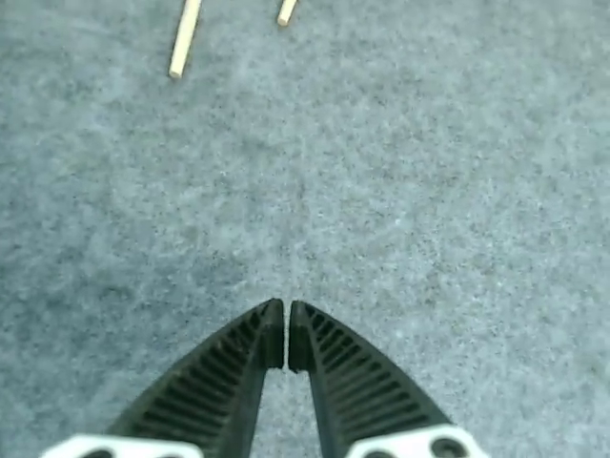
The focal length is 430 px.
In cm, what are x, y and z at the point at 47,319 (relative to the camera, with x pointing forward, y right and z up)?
(15.2, -9.6, -3.2)

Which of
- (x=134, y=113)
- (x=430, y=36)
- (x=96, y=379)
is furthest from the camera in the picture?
(x=430, y=36)

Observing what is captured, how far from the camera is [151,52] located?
0.199 meters

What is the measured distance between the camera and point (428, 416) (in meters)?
0.082

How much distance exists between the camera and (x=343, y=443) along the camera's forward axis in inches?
3.06

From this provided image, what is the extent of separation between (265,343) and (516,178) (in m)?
0.155

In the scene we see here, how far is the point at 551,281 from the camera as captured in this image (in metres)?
0.193

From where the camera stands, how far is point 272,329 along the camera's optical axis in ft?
0.379

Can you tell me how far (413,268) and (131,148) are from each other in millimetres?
129

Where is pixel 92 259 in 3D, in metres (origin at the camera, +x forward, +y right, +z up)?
(0.162, -0.085, -0.011)

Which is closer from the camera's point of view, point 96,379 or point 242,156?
point 96,379

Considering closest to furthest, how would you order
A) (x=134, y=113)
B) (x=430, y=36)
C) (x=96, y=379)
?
(x=96, y=379) → (x=134, y=113) → (x=430, y=36)

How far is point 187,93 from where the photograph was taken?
194mm

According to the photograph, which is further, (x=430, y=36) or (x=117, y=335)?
(x=430, y=36)

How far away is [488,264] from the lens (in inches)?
7.48

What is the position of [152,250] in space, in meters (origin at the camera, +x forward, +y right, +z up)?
(0.167, -0.065, -0.009)

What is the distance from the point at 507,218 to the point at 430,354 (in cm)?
7.6

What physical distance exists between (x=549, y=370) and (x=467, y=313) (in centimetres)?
4.1

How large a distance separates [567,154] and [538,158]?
0.018m

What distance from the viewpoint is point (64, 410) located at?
143 mm

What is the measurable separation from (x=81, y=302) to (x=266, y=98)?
0.115 meters

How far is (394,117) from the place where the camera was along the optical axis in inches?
8.23

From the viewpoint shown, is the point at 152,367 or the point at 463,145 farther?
the point at 463,145
